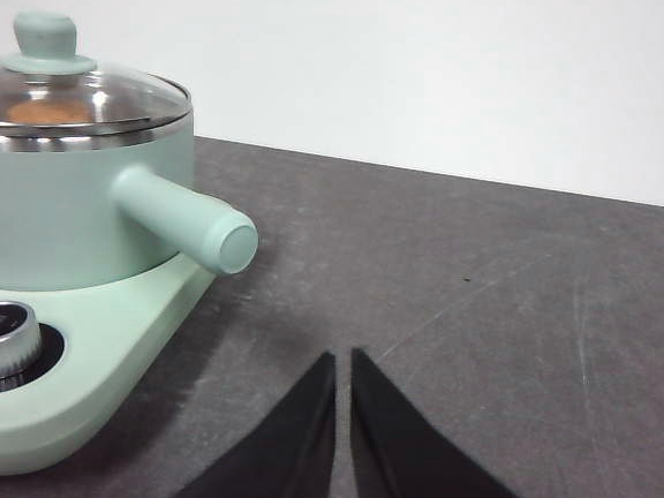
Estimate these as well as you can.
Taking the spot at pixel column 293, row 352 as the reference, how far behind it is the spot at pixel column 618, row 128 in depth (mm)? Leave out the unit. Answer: 313
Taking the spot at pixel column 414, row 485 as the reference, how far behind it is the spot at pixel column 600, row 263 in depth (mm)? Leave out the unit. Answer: 463
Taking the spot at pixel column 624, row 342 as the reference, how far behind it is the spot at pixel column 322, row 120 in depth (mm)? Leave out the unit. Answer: 320
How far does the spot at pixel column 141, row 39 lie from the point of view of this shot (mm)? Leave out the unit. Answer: 715
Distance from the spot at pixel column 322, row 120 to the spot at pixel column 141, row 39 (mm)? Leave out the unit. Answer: 268
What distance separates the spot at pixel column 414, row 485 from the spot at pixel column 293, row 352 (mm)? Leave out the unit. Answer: 292
